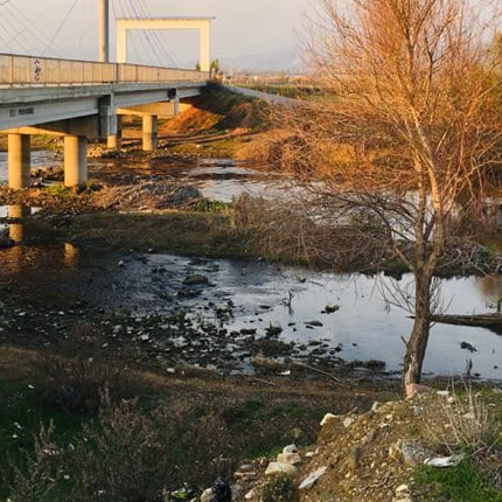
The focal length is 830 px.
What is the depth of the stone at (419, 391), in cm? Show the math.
Endpoints: (405, 395), (433, 390)
True span ≈ 35.1 cm
Span in the image = √((433 − 405)² + (395 − 390)²) = 28 px
Depth = focal length × true span ÷ span in the image = 830 × 35.1 ÷ 28 = 1040.5 cm
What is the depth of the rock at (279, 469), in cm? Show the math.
Endpoints: (265, 469), (297, 468)
True span ≈ 30.8 cm
Span in the image = √((297 − 265)² + (469 − 468)²) = 32 px
Depth = focal length × true span ÷ span in the image = 830 × 30.8 ÷ 32 = 798.9 cm
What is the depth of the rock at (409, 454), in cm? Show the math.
Endpoints: (391, 443), (427, 461)
True span ≈ 32.9 cm
Span in the image = √((427 − 391)² + (461 − 443)²) = 40 px
Depth = focal length × true span ÷ span in the image = 830 × 32.9 ÷ 40 = 682.7 cm
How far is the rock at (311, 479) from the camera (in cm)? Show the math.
Endpoints: (300, 489), (324, 466)
True span ≈ 30.4 cm
Span in the image = √((324 − 300)² + (489 − 466)²) = 33 px
Depth = focal length × true span ÷ span in the image = 830 × 30.4 ÷ 33 = 764.6 cm
